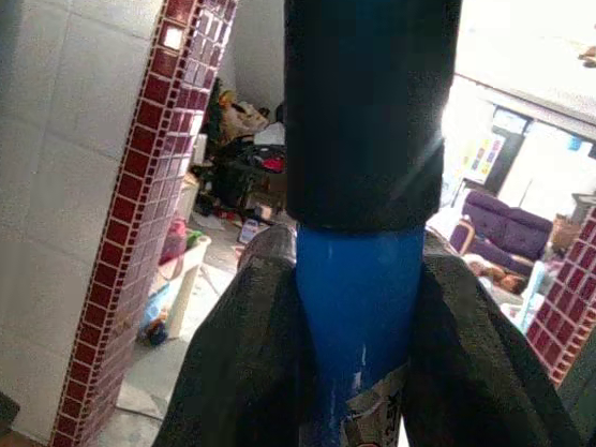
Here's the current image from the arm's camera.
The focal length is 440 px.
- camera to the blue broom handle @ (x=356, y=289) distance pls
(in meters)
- Roughly 0.065m
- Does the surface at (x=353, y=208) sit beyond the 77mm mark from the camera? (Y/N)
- N
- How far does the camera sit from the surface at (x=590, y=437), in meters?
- Roughly 0.843m
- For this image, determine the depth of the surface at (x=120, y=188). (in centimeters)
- Roughly 85.8cm
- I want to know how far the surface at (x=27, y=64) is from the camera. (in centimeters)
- Roughly 85.1cm
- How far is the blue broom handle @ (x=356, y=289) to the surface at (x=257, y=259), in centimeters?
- Roughly 2.0cm
